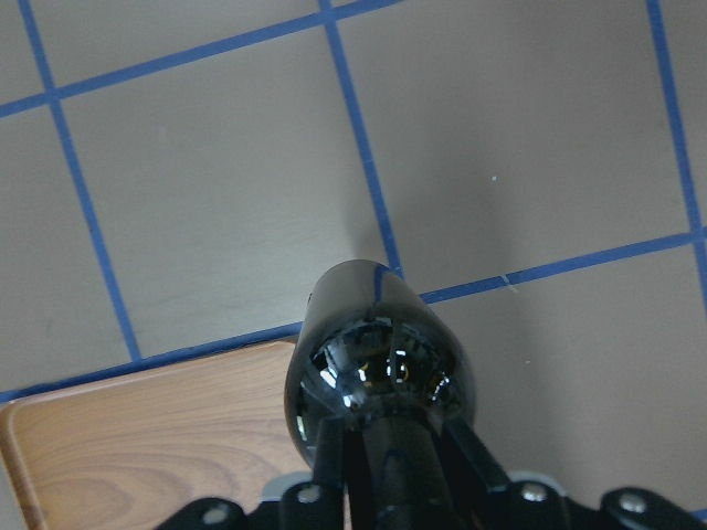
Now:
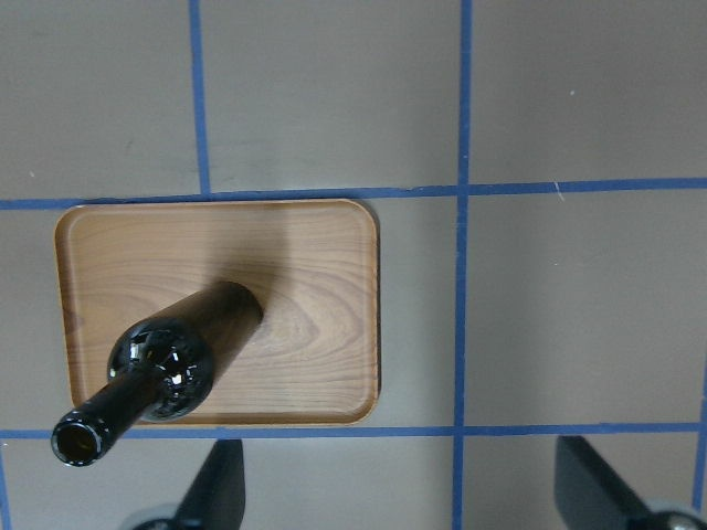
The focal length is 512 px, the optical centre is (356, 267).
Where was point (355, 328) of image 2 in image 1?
hidden
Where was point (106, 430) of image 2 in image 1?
out of view
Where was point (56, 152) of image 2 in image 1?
out of view
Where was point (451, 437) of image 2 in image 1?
out of view
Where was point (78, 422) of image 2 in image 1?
out of view
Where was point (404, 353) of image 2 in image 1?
hidden
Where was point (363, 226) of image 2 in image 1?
hidden
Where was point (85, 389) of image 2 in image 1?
out of view
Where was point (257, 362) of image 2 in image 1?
hidden
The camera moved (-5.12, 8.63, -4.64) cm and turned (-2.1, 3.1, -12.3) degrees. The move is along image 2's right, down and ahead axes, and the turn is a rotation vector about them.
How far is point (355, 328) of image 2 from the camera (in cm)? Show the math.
Match in image 1: hidden, so can't triangulate
Depth ≈ 50.6 cm
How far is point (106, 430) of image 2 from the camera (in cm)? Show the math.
Match in image 1: out of view, so can't triangulate
Depth ≈ 26.7 cm
